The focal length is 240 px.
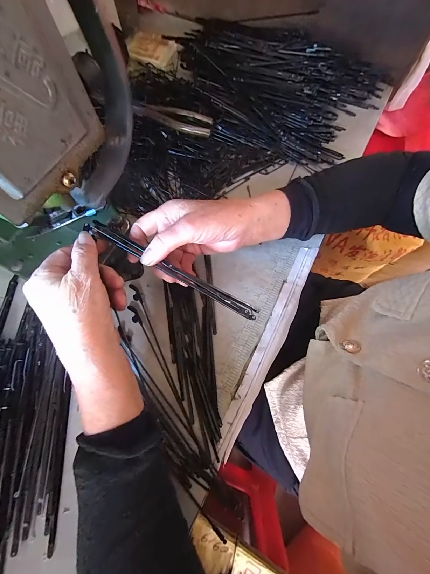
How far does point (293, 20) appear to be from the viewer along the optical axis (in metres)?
0.402

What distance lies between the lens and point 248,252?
1.009 feet

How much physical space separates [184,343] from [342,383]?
0.162 meters

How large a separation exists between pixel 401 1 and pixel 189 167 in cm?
39.4

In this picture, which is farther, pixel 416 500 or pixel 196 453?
pixel 196 453

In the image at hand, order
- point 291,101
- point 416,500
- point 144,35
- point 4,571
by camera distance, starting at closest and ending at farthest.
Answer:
point 416,500, point 4,571, point 291,101, point 144,35

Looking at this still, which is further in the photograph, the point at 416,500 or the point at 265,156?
the point at 265,156

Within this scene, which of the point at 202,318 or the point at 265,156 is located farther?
the point at 265,156

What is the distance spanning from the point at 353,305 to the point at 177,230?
21.0cm

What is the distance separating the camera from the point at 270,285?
29.4cm

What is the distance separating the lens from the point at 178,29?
1.497 ft

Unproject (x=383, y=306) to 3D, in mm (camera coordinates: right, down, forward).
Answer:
(166, 19, 238)

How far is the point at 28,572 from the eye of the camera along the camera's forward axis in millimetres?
211

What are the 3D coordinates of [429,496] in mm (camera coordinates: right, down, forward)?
(121, 118, 136)

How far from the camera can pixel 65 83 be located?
0.436 feet

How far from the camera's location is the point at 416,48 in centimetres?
37.8

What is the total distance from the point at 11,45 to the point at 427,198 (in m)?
0.326

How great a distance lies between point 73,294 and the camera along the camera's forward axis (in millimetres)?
183

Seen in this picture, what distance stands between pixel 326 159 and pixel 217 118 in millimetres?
176

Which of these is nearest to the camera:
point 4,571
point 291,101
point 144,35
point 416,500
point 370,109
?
point 416,500

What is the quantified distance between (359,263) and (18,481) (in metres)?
0.744

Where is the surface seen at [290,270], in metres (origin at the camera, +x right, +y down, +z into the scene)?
(0.094, -0.020, 0.300)

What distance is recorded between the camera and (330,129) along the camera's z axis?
1.195 feet
